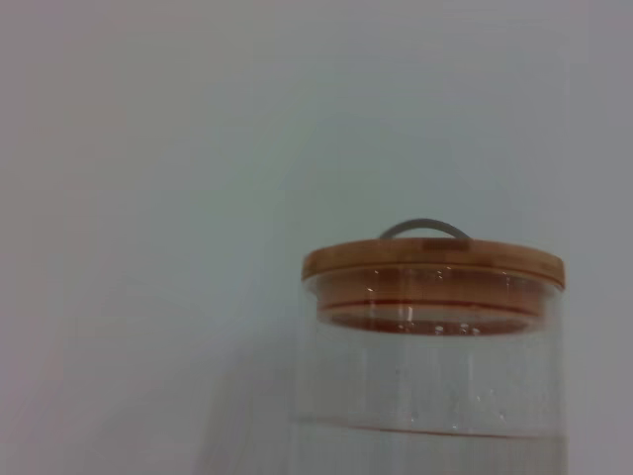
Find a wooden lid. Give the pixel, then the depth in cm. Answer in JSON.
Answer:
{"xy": [432, 261], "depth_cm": 28.3}

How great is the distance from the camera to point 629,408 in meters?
0.500

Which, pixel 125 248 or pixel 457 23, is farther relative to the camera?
pixel 457 23

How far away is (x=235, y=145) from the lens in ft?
1.532

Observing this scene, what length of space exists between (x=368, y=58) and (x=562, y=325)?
10.65 inches

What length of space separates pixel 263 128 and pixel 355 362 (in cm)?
20.2

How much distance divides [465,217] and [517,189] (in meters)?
0.054

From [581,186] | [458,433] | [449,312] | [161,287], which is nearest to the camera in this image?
[449,312]

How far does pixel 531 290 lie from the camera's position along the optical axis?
0.294 metres

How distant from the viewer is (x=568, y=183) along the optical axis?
0.511 m

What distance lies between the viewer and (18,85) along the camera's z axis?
45.0cm

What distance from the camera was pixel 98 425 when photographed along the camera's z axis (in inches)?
15.75

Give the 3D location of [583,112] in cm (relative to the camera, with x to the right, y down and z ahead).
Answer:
(23.8, -11.1, 53.0)

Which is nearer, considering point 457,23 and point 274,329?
point 274,329

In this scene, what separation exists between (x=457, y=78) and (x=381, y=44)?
0.234 ft

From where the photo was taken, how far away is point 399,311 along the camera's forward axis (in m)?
0.293

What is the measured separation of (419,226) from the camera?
47.8 cm

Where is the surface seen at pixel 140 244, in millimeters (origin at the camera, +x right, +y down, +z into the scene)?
(-121, 4, 435)
